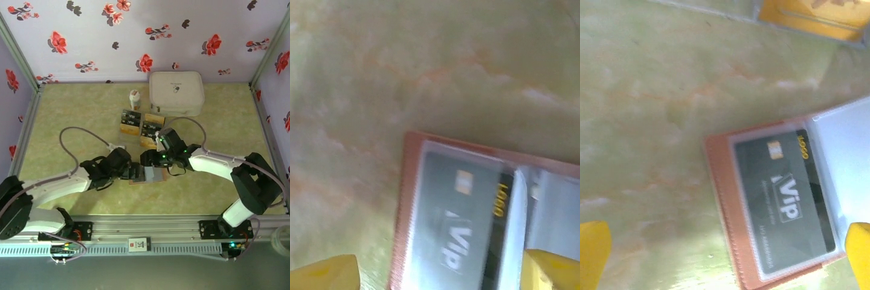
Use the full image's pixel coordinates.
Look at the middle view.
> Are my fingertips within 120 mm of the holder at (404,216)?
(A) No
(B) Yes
B
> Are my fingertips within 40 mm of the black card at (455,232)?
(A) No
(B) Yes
A
